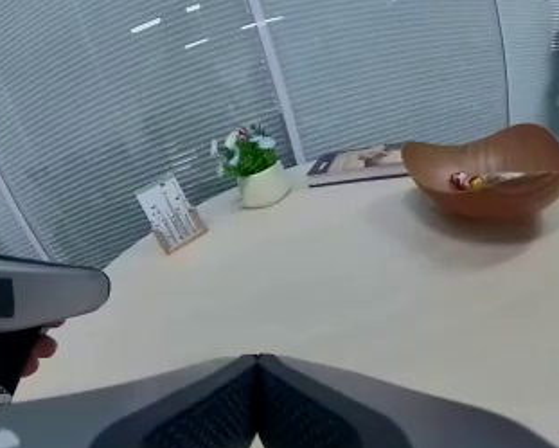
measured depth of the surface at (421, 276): 287 millimetres
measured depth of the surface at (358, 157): 626 millimetres
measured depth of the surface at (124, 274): 508 millimetres
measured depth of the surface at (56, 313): 120 millimetres
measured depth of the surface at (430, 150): 416 millimetres
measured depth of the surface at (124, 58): 724 millimetres
